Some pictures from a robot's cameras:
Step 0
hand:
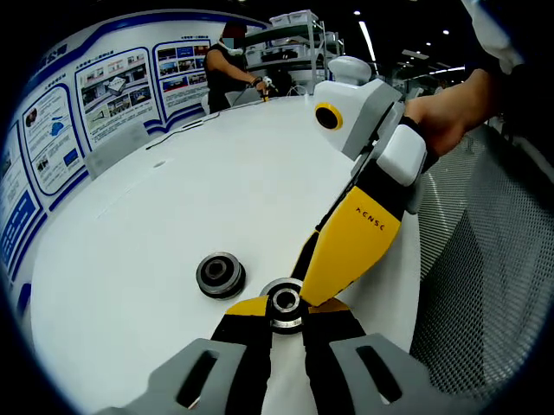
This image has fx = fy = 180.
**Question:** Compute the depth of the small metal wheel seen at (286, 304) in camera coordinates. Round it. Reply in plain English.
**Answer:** Approximately 13 cm.

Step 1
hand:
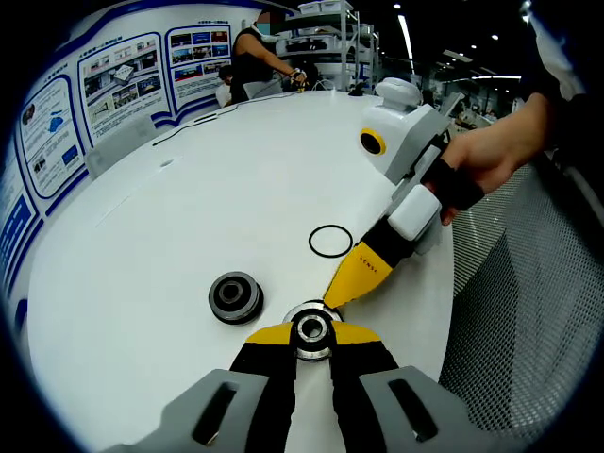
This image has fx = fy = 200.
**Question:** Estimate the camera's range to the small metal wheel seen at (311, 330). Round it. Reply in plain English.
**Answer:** 13 cm from the camera.

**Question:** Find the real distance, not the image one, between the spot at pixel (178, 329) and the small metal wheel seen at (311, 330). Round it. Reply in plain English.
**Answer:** Best guess: 12 cm.

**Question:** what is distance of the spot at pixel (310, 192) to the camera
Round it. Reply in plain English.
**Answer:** That's 26 cm.

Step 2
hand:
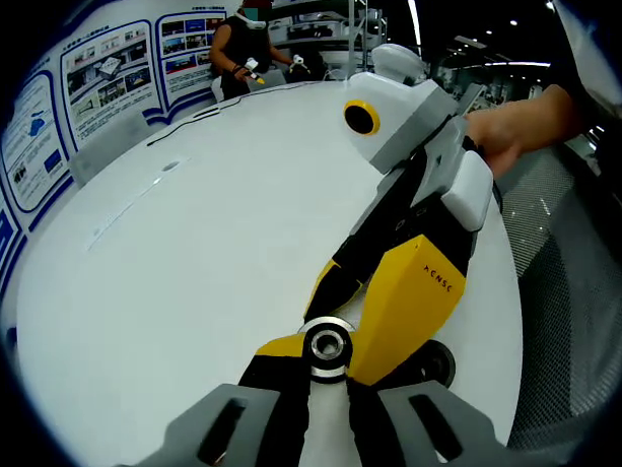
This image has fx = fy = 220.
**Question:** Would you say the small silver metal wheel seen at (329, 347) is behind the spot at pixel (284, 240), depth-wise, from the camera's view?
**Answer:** no

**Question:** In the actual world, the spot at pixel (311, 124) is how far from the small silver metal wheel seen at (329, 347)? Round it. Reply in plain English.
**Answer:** Just about 49 cm.

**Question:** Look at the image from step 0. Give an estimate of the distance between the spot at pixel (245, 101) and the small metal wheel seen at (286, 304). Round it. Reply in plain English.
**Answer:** About 172 cm, straight-line.

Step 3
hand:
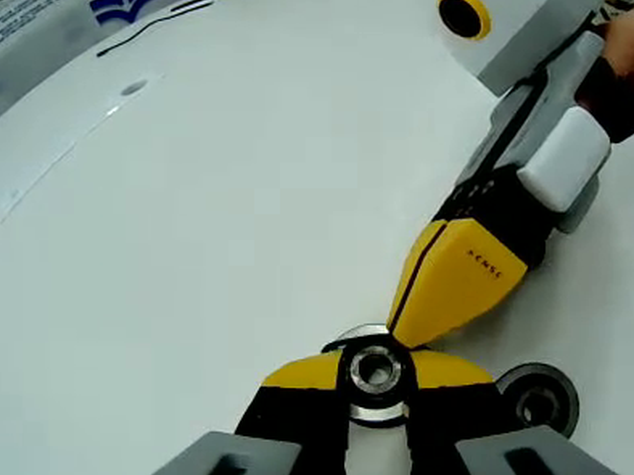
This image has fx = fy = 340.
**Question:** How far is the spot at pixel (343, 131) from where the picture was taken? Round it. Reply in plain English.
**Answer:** Roughly 25 cm from the viewpoint.

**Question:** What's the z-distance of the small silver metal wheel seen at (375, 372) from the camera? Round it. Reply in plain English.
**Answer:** I'd say 14 cm.

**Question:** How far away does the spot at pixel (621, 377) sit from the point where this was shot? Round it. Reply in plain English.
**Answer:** Its depth is about 11 cm.

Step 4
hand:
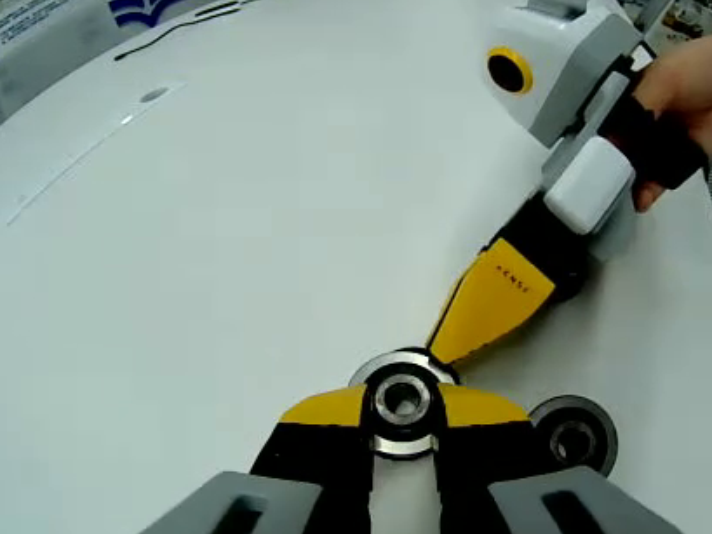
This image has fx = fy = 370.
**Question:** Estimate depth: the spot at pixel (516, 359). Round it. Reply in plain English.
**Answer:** The spot at pixel (516, 359) sits about 15 cm away.

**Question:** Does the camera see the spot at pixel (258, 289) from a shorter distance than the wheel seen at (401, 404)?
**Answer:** no

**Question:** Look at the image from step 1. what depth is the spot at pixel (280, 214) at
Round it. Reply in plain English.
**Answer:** Roughly 23 cm.

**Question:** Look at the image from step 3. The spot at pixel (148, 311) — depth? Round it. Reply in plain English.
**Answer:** The depth is 18 cm.

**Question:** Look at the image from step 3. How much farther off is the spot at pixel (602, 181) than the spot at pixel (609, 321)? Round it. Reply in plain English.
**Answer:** 6 cm farther.

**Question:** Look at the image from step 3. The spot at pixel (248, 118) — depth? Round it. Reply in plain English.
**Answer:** It's about 28 cm away.

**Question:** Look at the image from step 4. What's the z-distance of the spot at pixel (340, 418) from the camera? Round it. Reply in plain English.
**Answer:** 9 cm from the camera.

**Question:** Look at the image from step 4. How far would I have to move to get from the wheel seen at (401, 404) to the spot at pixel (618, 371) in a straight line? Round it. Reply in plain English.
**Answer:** ~10 cm

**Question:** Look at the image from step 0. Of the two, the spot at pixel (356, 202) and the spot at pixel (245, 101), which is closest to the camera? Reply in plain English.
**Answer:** The spot at pixel (356, 202), it seems.

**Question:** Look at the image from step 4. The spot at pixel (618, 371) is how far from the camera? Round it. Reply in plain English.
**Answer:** It's 13 cm away.

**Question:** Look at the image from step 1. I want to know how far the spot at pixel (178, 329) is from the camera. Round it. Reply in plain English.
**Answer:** Roughly 13 cm.

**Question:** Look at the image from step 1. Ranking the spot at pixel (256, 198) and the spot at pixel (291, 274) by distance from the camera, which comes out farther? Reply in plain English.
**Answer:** That's the spot at pixel (256, 198).

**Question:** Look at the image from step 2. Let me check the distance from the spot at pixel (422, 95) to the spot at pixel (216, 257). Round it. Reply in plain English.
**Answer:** Looks like 21 cm.

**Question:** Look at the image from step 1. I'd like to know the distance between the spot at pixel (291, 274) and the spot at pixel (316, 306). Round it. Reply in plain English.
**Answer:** About 5 cm, straight-line.

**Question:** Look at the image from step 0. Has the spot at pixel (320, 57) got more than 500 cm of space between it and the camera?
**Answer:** no

